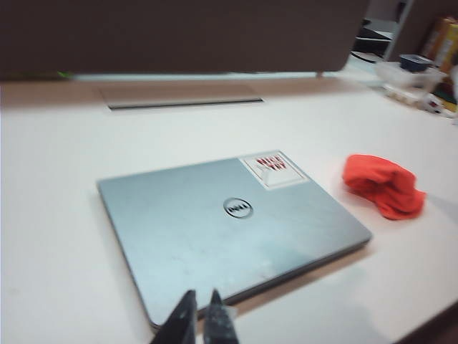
Lateral shift needed to align the end effector with the dark oval logo at (x=237, y=208)? In millimeters, please. No need to be exact. Use signs: + is left.

-10

How far back from the lens is the silver-grey laptop at (x=236, y=226)? In millimeters, please. No need to be exact.

429

Lateral offset, tool tip to the silver-grey laptop at (x=236, y=226)? In millimeters, please. No need to be exact. Use signs: + is left.

-8

what depth is the dark oval logo at (x=237, y=208) at
In millimeters, please. No need to be exact.

458

